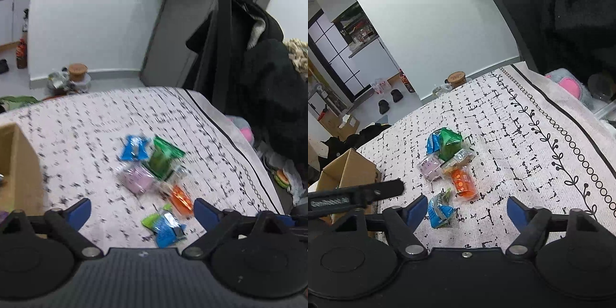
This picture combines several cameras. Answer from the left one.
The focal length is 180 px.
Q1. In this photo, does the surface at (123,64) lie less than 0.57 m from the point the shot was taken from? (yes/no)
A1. no

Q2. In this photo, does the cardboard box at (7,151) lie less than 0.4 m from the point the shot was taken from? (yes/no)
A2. yes

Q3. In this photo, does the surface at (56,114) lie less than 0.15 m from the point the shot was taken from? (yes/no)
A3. no

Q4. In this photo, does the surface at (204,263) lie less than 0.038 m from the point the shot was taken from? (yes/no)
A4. no

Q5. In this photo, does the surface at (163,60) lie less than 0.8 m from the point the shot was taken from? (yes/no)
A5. no

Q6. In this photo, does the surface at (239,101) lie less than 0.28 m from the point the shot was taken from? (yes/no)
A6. no

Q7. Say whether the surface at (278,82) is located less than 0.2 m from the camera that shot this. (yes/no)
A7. no

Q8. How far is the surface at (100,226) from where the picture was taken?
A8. 0.210 m

